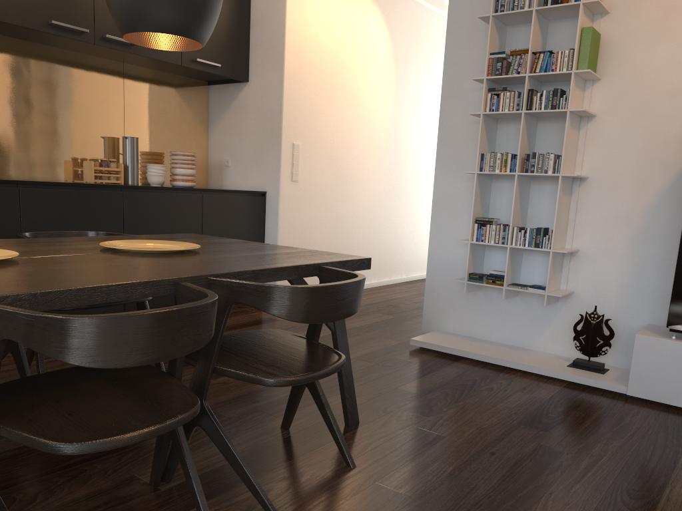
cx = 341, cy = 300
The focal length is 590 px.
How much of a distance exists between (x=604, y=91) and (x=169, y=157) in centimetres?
321

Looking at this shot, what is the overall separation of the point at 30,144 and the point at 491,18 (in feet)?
9.77

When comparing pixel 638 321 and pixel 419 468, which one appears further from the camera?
pixel 638 321

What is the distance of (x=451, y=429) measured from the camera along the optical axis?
2.40 meters

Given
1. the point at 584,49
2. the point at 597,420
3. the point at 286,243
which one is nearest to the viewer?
the point at 597,420

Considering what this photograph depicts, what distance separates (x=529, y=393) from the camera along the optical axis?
2896mm

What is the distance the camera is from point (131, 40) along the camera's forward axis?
2133mm

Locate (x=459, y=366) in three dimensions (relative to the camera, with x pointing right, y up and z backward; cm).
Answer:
(66, -37, -328)

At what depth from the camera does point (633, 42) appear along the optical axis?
9.88ft

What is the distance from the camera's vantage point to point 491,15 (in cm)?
321

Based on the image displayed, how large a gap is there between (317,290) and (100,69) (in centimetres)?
343

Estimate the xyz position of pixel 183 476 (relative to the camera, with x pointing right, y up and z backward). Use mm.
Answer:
(-507, -568, -1896)

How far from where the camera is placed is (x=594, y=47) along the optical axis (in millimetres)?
3021

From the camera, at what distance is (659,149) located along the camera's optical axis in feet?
9.83

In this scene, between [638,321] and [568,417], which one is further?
[638,321]

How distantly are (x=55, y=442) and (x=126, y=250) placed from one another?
3.26 ft

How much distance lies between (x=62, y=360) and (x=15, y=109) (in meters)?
3.33

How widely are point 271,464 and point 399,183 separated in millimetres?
4383

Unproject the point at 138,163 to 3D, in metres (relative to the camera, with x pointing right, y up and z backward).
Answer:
(-1.49, 1.01, -4.34)

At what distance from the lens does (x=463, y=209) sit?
12.1ft

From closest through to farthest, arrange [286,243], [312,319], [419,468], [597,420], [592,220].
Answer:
[312,319]
[419,468]
[597,420]
[592,220]
[286,243]

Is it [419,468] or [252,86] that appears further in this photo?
[252,86]

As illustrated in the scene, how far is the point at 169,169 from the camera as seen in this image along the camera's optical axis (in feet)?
15.6
